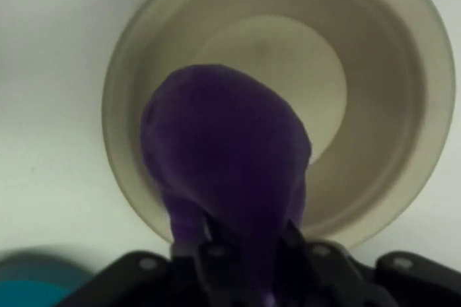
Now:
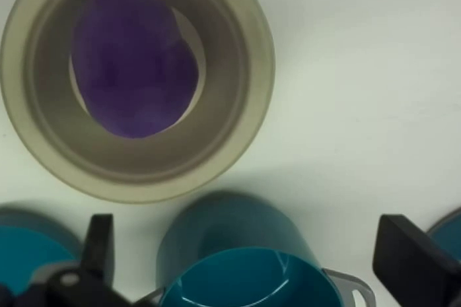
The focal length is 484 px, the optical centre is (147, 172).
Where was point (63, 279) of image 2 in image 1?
on the gripper
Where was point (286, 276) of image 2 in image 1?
out of view
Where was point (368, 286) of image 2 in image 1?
out of view
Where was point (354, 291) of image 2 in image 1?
out of view
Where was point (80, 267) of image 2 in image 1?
on the gripper
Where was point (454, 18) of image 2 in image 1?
out of view
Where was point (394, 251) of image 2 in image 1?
on the gripper
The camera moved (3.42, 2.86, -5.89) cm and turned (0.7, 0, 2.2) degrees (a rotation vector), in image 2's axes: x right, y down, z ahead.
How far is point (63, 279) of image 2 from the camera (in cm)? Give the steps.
Match in image 1: it moves with the camera, so can't triangulate
Depth ≈ 11.4 cm
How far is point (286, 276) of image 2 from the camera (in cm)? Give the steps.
Match in image 1: out of view, so can't triangulate
Depth ≈ 35.4 cm
